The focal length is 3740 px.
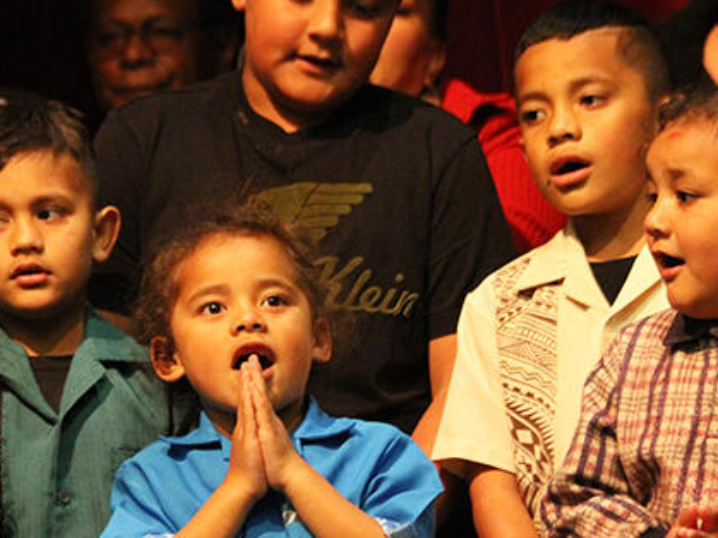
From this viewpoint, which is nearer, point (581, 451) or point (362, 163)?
point (581, 451)

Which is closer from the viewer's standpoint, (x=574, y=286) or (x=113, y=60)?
(x=574, y=286)

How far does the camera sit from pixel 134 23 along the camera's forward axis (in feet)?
29.0

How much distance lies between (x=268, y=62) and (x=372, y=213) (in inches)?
15.2

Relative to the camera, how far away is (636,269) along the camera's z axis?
6.18 metres

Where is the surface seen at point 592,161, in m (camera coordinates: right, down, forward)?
(0.39, -0.18, 6.30)

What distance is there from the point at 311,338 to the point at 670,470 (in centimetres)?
78

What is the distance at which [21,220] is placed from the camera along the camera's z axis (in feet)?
20.1

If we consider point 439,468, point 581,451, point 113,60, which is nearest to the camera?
point 581,451

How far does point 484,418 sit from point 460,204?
536 mm

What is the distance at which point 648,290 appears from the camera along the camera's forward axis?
6117 millimetres

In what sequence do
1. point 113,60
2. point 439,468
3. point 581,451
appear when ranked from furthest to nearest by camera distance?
point 113,60 > point 439,468 > point 581,451

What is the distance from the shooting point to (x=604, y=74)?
6.43 metres

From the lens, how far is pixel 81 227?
244 inches

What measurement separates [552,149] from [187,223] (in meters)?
0.64

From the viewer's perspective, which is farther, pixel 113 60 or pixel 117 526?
pixel 113 60

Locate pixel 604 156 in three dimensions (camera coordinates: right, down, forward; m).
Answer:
(0.41, -0.19, 6.31)

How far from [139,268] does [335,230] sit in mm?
367

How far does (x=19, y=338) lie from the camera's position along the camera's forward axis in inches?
244

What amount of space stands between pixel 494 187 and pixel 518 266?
11.4 inches

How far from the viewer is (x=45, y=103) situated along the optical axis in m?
6.61

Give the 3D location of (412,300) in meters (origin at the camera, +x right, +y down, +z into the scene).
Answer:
(0.09, 0.06, 6.52)

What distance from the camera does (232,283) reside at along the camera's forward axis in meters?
5.73
